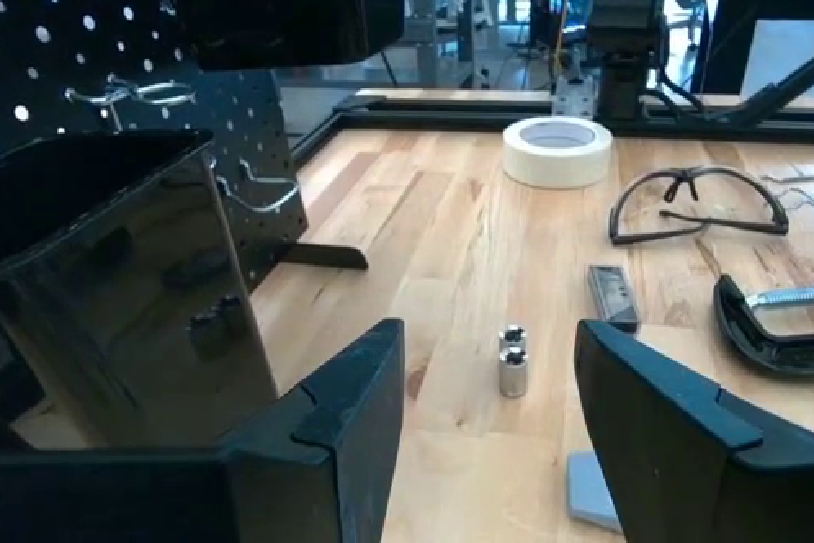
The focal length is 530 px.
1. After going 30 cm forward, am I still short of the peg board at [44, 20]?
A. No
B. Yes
A. No
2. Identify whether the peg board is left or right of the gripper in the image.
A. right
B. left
B. left
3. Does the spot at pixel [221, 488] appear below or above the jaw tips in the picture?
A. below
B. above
A. below
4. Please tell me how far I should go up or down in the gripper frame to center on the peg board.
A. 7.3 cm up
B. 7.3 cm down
A. 7.3 cm up
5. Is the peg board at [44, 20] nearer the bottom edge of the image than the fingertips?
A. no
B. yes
A. no
